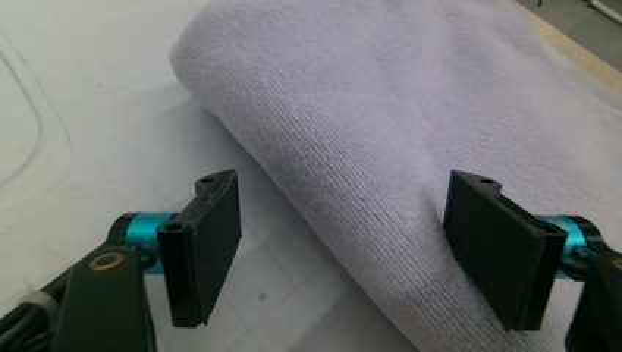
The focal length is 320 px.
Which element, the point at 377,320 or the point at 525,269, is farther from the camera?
the point at 377,320

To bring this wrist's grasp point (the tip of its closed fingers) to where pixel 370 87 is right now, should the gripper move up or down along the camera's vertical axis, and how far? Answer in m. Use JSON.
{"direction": "up", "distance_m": 0.038}

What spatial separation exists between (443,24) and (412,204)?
0.119 m

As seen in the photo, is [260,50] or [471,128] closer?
[260,50]

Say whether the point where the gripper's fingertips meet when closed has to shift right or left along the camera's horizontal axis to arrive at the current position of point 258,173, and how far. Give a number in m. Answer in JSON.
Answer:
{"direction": "left", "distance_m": 0.030}

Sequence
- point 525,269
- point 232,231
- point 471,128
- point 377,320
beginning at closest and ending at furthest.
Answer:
1. point 525,269
2. point 232,231
3. point 377,320
4. point 471,128

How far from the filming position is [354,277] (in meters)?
0.103

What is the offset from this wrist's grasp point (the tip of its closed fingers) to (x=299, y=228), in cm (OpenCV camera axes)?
(-1.4, 1.2, 0.4)

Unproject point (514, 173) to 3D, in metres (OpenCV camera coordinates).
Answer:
(0.080, -0.001, 0.125)

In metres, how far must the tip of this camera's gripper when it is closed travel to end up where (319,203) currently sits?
0.028

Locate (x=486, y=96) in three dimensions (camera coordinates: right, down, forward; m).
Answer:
(0.081, -0.037, 0.147)

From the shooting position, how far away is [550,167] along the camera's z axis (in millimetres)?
136

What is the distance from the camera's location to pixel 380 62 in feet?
0.402

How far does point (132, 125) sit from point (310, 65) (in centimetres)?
7.4

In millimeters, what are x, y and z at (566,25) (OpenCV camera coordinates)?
(1599, -942, 1978)

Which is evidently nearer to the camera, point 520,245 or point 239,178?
point 520,245

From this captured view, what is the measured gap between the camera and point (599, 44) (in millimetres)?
1952

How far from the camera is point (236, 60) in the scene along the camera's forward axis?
90 mm

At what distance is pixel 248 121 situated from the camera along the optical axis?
0.090 metres

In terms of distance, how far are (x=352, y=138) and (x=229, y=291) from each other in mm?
61

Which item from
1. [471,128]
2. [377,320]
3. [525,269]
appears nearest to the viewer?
[525,269]

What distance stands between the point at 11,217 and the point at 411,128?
13.0 cm

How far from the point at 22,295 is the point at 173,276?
0.056 metres

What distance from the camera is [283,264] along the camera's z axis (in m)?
0.109

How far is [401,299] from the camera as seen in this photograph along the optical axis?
8.1 cm

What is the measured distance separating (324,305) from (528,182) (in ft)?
0.307

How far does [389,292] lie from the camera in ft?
0.269
